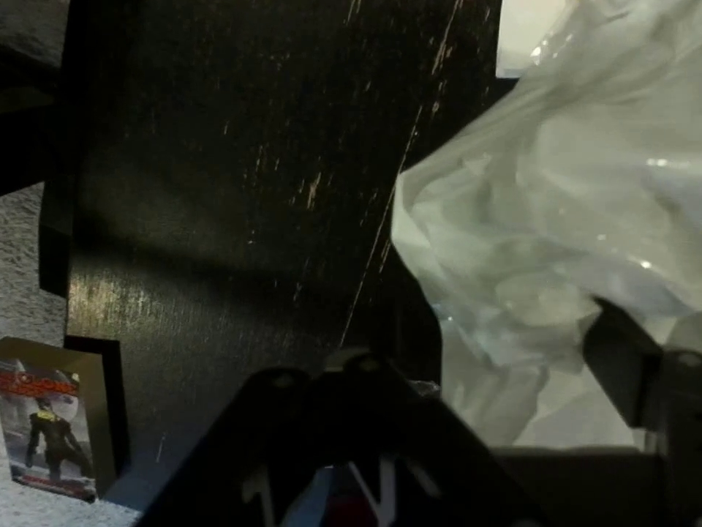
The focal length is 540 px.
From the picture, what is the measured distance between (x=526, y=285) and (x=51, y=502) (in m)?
1.477

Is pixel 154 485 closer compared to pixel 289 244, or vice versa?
pixel 289 244

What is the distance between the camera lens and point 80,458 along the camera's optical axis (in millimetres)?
598

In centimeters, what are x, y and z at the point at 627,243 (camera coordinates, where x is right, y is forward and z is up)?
(7.5, 13.9, 0.5)

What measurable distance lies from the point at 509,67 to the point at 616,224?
297 mm

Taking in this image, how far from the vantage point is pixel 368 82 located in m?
0.423

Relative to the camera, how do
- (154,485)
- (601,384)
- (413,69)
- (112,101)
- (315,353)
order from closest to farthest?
(601,384)
(413,69)
(112,101)
(315,353)
(154,485)

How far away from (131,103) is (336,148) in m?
0.174

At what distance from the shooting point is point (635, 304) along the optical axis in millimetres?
146

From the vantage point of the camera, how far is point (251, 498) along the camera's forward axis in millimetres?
89

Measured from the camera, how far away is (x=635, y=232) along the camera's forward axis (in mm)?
139

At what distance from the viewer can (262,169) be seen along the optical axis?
46.7 cm

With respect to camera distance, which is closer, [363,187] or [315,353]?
[363,187]

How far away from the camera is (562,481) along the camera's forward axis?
86 millimetres

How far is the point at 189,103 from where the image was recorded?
0.454 meters

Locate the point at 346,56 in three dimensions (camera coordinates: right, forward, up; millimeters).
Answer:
(-3, 418, 160)

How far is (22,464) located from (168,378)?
0.200 metres
